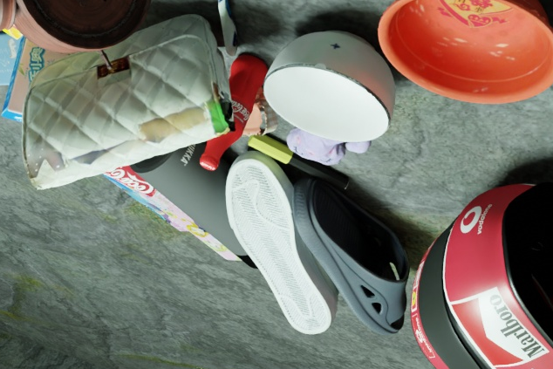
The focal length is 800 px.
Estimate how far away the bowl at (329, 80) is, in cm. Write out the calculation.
Opposite edges: (264, 87), (394, 87)
Real size across the line of sight ≈ 11.3 cm
Size in pixels = 394 - 264 = 130 px
Depth = focal length × real size / size in pixels = 800 × 11.3 / 130 = 69.5 cm
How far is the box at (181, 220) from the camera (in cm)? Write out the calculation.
Opposite edges: (114, 170), (231, 260)
Real size across the line of sight ≈ 21.8 cm
Size in pixels = √((231 - 114)² + (260 - 170)²) = 148 px
Depth = focal length × real size / size in pixels = 800 × 21.8 / 148 = 117.8 cm
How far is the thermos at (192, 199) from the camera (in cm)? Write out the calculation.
Opposite edges: (135, 163), (255, 267)
Real size across the line of sight ≈ 19.8 cm
Size in pixels = √((255 - 135)² + (267 - 163)²) = 159 px
Depth = focal length × real size / size in pixels = 800 × 19.8 / 159 = 99.6 cm
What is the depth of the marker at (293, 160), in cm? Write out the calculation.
Opposite edges: (250, 136), (349, 185)
Real size across the line of sight ≈ 12.5 cm
Size in pixels = √((349 - 250)² + (185 - 136)²) = 110 px
Depth = focal length × real size / size in pixels = 800 × 12.5 / 110 = 90.9 cm
